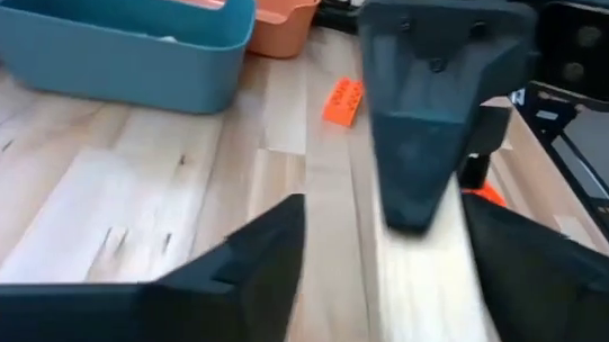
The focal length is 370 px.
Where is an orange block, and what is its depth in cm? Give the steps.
Location: (346, 98)
Edge pixels: (330, 95), (357, 106)
Size in the image = sqrt((357 - 330)^2 + (106 - 95)^2) = 29 px
Physical size ≈ 3.2 cm
Depth = focal length * physical size / size in the image = 370 * 3.2 / 29 = 40.8 cm
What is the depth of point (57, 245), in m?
0.224
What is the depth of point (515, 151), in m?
0.462
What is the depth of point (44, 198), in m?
0.244
